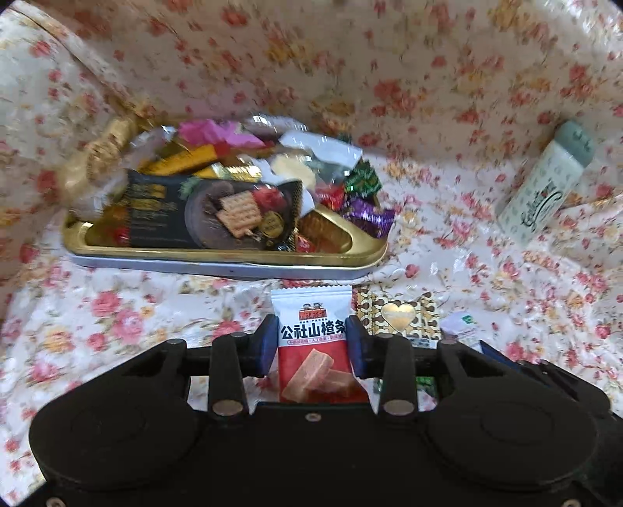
the gold-and-brown patterned sachet at x=401, y=318 ↔ the black cracker packet at x=210, y=211 distance: 164 mm
estimated width of the black cracker packet at x=210, y=211: 51 mm
nearer to lens (the gold tray / the red-and-white snack packet at x=314, y=343): the red-and-white snack packet
the gold tray at x=234, y=256 distance from the red-and-white snack packet at x=314, y=343: 101 mm
depth of the black cracker packet at x=210, y=211: 201 mm
